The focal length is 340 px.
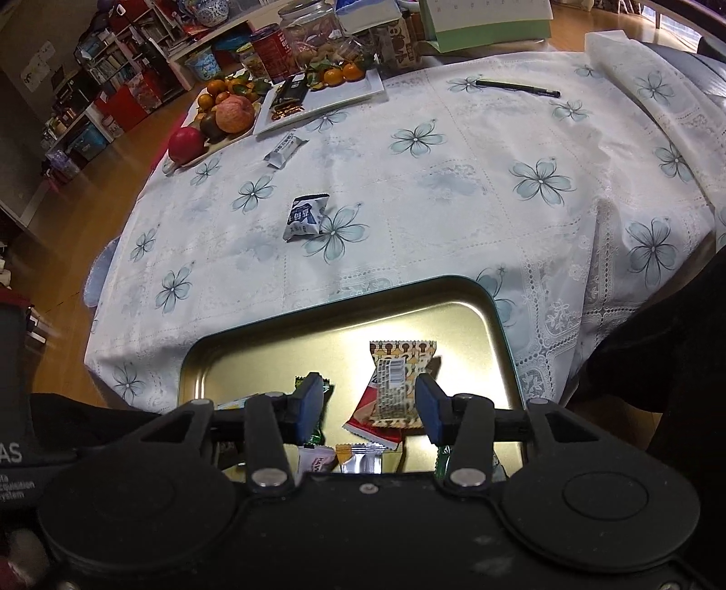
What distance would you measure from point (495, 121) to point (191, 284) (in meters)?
0.49

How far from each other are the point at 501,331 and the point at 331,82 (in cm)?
59.5

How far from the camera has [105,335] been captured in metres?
0.44

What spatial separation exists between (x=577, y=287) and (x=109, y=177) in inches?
105.63

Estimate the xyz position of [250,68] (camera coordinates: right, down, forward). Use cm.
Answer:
(-31.4, -59.5, 68.8)

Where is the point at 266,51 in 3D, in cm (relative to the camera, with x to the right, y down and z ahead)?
(-23.9, -55.9, 58.8)

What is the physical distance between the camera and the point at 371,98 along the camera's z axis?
0.52 m

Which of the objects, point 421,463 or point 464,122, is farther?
point 464,122

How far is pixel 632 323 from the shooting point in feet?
0.81

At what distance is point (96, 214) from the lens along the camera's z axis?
1.51 m

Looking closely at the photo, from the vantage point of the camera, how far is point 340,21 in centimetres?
42.6

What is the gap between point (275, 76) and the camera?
65.1 cm

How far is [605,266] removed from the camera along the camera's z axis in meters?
0.29

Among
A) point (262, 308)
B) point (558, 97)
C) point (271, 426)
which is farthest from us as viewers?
point (558, 97)

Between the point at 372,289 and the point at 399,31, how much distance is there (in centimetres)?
48.8

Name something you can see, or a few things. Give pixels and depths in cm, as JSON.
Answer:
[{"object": "white floral tablecloth", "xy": [454, 190], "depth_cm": 37.2}, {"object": "pen", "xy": [517, 88], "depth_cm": 44.1}]

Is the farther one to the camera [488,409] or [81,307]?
[81,307]

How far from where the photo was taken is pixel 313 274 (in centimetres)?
36.7
